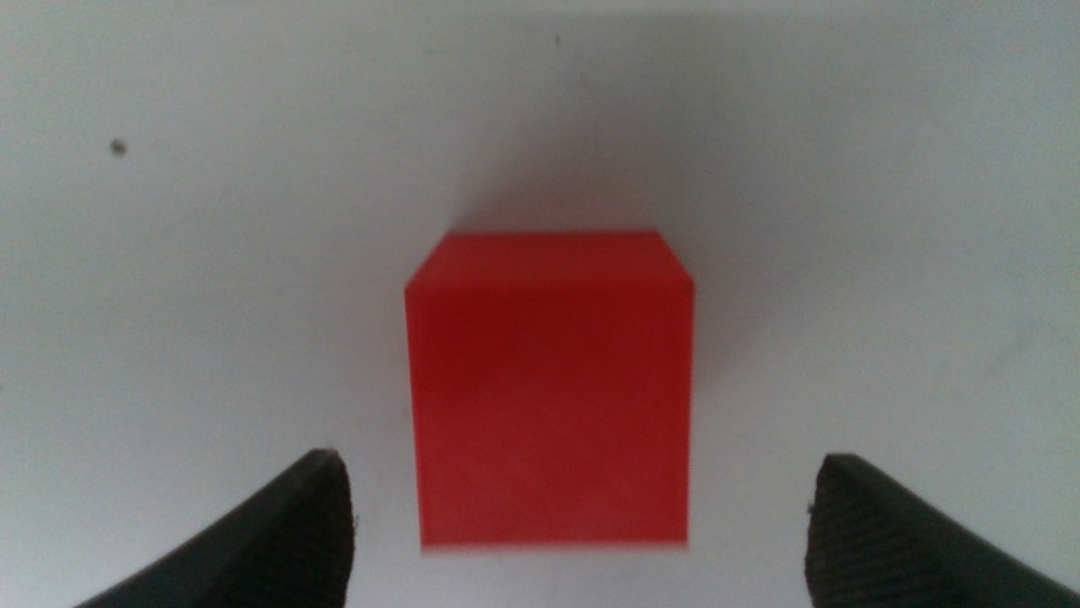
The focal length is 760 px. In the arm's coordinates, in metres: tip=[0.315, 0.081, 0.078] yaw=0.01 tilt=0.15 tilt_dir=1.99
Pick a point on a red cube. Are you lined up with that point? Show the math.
Red cube: pixel (552, 389)
Spot straight below the gripper: (583, 444)
Offset right in the image: about -0.006 m
Offset up in the image: about 0.011 m
Image right, in the arm's axes = (cos(yaw), sin(yaw)) = (cos(0.01), sin(0.01)) = (1.000, 0.010)
Image up, in the arm's axes = (-sin(yaw), cos(yaw)) = (-0.010, 1.000)
Move = offset right * image right + offset up * image up = -0.006 * (1.000, 0.010) + 0.011 * (-0.010, 1.000) = (-0.006, 0.011) m
New position = tip + move = (0.315, 0.081) + (-0.006, 0.011) = (0.309, 0.092) m
Length of the move = sqrt((-0.006)^2 + 0.011^2) = 0.013 m
Lined up (within 0.02 m)? 0.013 < 0.02, so yes
